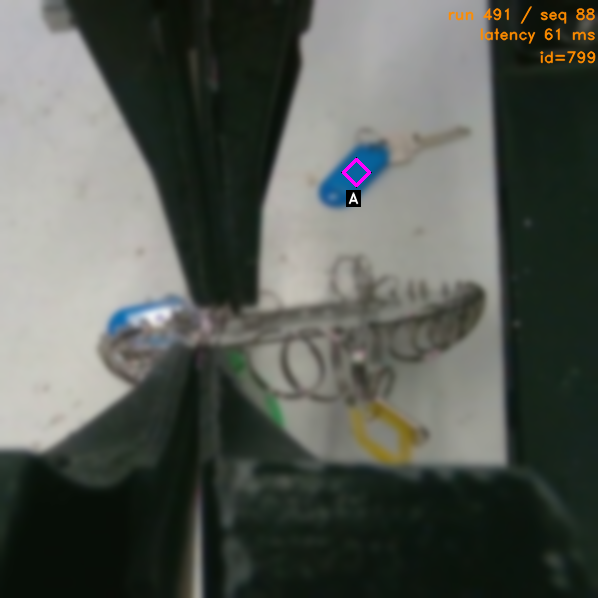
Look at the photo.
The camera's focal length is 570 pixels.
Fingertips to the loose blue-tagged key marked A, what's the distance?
8.2 in
